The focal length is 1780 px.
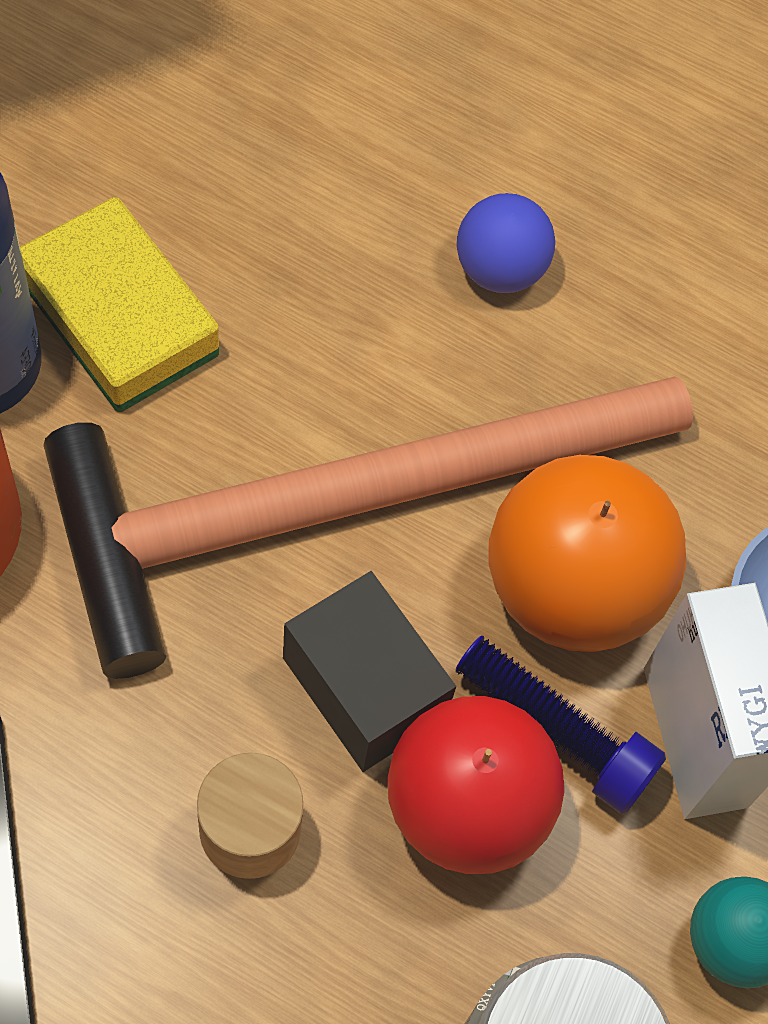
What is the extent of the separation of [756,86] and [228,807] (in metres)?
0.469

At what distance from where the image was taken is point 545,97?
89.4 cm

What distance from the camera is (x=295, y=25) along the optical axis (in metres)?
0.903

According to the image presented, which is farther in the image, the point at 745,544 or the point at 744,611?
the point at 745,544

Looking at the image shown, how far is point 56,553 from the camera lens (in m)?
0.770

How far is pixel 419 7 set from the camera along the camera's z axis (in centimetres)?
91.3

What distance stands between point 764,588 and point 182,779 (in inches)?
10.46

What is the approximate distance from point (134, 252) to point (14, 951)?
12.33 inches

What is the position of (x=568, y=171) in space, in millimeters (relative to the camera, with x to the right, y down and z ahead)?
(91, -168, 875)

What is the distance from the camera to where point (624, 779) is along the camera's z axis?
0.714 m

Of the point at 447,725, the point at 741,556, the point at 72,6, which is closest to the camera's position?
the point at 447,725

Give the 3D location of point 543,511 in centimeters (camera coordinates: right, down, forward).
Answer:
(6.4, 0.0, 71.6)

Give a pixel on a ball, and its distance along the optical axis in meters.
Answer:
[733,931], 0.679 meters

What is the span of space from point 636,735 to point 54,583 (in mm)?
255

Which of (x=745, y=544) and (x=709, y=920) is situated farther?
(x=745, y=544)

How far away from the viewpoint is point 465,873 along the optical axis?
0.695m

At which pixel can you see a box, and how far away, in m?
(714, 699), 0.674 m

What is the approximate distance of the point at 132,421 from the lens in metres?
0.800

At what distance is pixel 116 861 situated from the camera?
2.345ft
